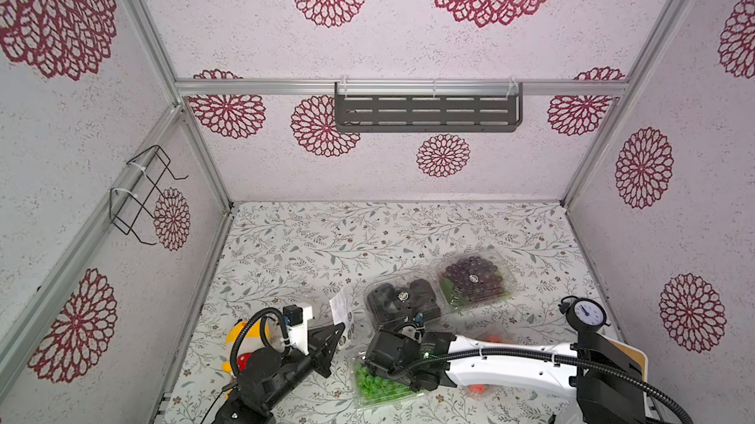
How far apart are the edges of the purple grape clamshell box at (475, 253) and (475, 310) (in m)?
0.16
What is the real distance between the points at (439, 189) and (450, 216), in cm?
11.5
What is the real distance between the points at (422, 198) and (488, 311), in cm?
47.8
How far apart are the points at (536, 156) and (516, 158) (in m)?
0.07
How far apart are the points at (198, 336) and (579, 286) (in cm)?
105.5
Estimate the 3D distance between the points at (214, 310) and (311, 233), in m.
0.36
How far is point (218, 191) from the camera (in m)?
1.20
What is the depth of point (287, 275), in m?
1.05
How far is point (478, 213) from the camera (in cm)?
121.7
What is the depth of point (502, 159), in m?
1.16
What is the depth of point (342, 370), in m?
0.88
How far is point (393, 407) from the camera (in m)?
0.82
